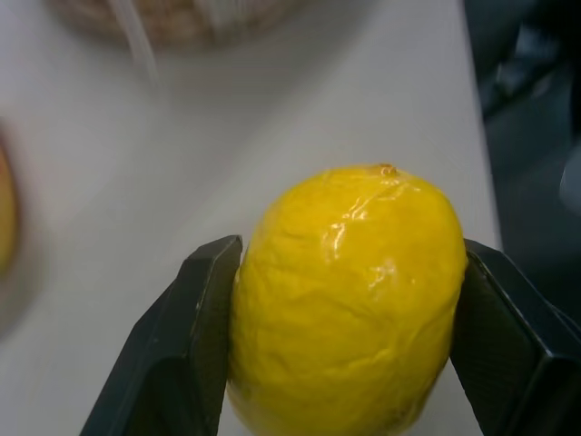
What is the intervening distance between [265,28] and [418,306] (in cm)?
17.2

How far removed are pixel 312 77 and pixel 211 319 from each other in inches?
5.54

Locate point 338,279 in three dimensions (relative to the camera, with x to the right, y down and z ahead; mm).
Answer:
(8, 10, 62)

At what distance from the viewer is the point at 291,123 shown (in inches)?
6.49

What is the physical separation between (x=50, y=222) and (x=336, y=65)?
15.4 cm

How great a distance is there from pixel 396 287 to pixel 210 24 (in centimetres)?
16.3

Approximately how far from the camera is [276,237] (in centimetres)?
7.0

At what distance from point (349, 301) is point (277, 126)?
0.119 m

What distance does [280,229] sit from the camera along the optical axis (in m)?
0.070

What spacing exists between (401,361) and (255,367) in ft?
0.088

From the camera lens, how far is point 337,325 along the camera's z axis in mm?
61

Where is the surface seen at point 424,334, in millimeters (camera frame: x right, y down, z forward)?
(24, 21, 64)

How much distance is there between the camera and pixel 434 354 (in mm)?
67

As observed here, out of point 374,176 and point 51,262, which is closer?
point 374,176

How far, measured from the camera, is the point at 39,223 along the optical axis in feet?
0.539

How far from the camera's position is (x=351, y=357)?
0.061 metres

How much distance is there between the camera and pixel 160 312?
0.209 ft

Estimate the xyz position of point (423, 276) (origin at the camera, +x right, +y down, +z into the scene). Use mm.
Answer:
(24, 10, 64)

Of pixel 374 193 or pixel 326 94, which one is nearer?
pixel 374 193

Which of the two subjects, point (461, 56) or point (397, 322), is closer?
point (397, 322)

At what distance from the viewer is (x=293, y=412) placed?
65 millimetres
